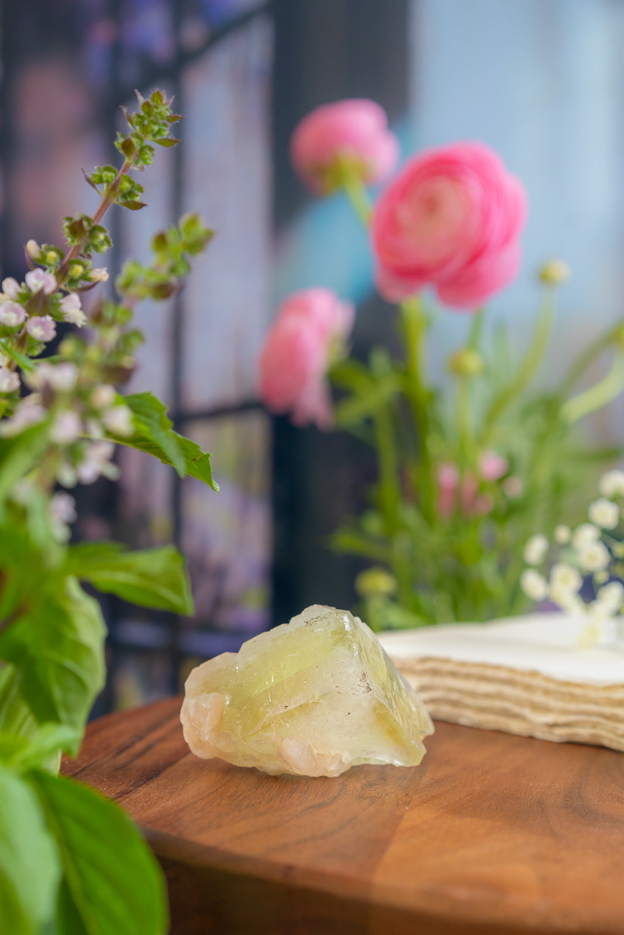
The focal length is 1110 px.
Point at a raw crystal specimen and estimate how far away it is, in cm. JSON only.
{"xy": [306, 701], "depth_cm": 23.8}
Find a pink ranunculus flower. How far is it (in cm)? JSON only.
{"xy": [449, 225], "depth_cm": 38.2}
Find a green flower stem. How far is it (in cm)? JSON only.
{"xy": [418, 395], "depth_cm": 42.0}
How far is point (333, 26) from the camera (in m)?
0.52
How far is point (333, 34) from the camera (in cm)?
52.1
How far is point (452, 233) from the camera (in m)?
0.38
